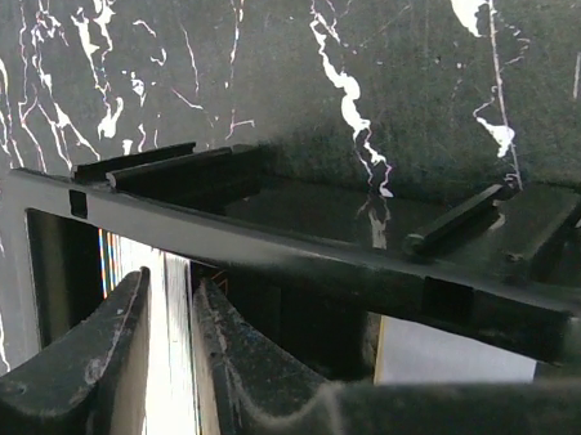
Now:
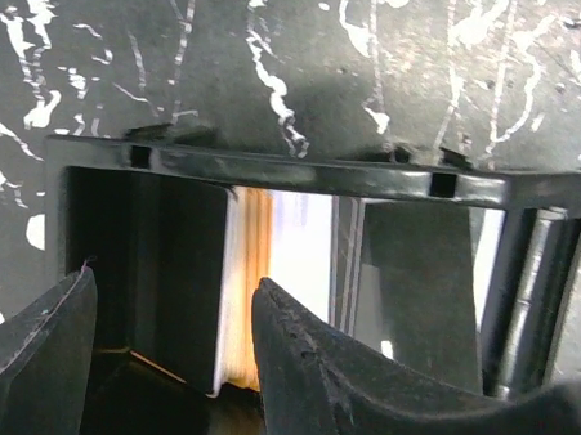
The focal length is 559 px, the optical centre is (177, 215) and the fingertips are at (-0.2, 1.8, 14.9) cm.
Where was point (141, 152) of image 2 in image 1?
[77, 198]
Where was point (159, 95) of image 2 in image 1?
[214, 102]
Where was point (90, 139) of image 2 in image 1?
[45, 179]
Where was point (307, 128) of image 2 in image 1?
[388, 146]
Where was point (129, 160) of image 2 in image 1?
[70, 206]
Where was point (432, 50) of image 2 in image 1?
out of view
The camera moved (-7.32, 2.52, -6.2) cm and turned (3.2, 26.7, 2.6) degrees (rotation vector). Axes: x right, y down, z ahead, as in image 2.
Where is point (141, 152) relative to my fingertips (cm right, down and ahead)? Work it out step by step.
In image 1: (77, 198)
Lens distortion: small
Corrected for the turn = (77, 198) rotated by (-3.2, -26.7, -2.6) degrees = (-242, 242)
Shift in x = -242 - 141 = -383 px
Pixels from centre = -242 - 177 = -419 px
Depth = (focal length * move right - pixels from centre * move ahead) / shift = (559 * (-7.32) - (-419) * (-6.2)) / (-383) = (-4091.88 - 2597.8) / (-383) = -6689.68 / (-383) = 17.5 cm
Right of the camera = (x - centre x) * depth / focal length = (141 - 177) * 17.5 / 559 = -1.1 cm
Down from the camera = (y - centre y) * depth / focal length = (152 - 215) * 17.5 / 559 = -2.0 cm
Offset = (right, down, depth) - fingertips = (-1.1, -2.0, 17.5) - (-0.2, 1.8, 14.9) = (-0.9, -3.8, 2.6) cm
Between the fingers? no
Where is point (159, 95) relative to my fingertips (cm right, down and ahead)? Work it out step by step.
In image 1: (214, 102)
Lens distortion: small
Corrected for the turn = (214, 102) rotated by (-3.2, -26.7, -2.6) degrees = (-63, 131)
Shift in x = -63 - 159 = -222 px
Pixels from centre = -63 - 177 = -240 px
Depth = (focal length * move right - pixels from centre * move ahead) / shift = (559 * (-7.32) - (-240) * (-6.2)) / (-222) = (-4091.88 - 1488) / (-222) = -5579.88 / (-222) = 25.1 cm
Right of the camera = (x - centre x) * depth / focal length = (159 - 177) * 25.1 / 559 = -0.8 cm
Down from the camera = (y - centre y) * depth / focal length = (95 - 215) * 25.1 / 559 = -5.4 cm
Offset = (right, down, depth) - fingertips = (-0.8, -5.4, 25.1) - (-0.2, 1.8, 14.9) = (-0.6, -7.2, 10.2) cm
Between the fingers? no
